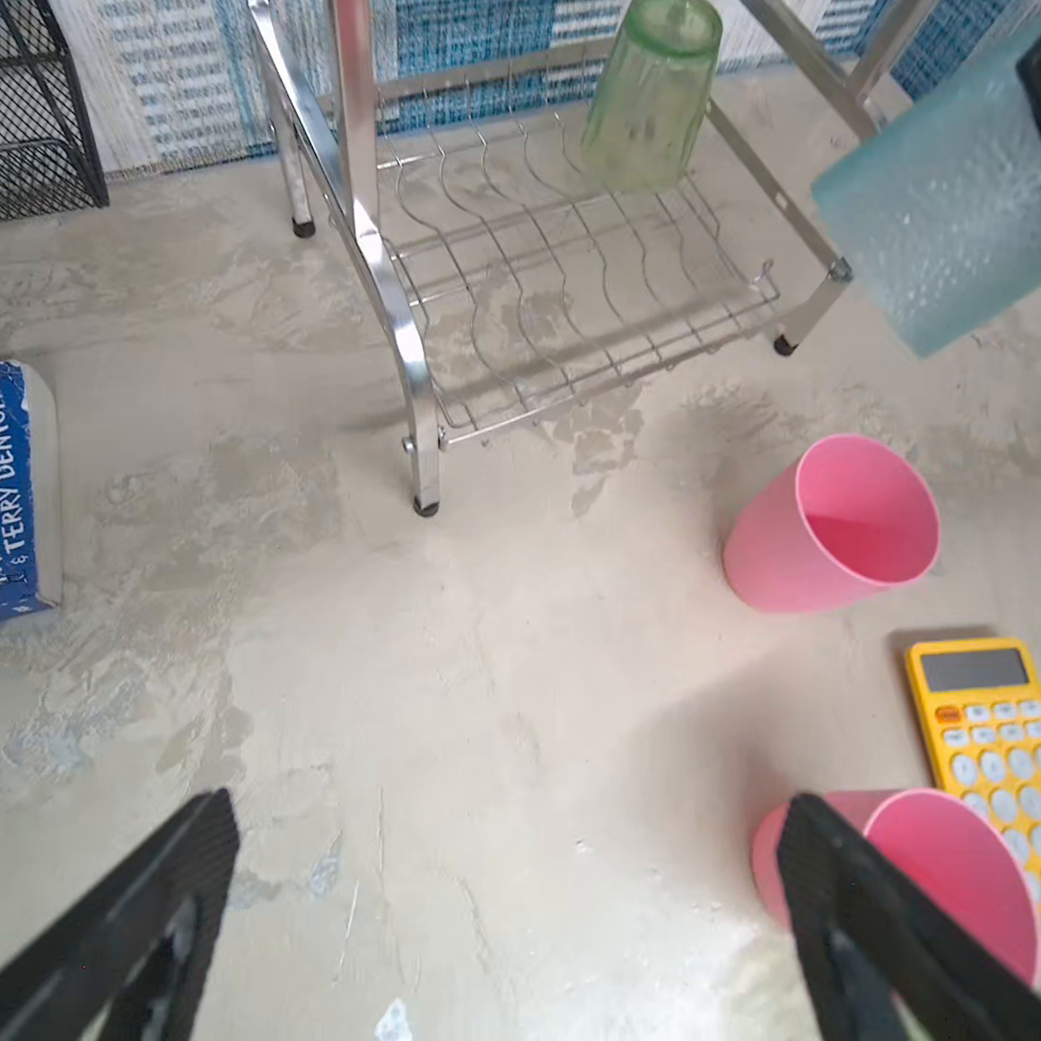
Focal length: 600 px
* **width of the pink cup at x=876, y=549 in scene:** 79 millimetres.
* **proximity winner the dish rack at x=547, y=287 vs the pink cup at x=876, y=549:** The pink cup.
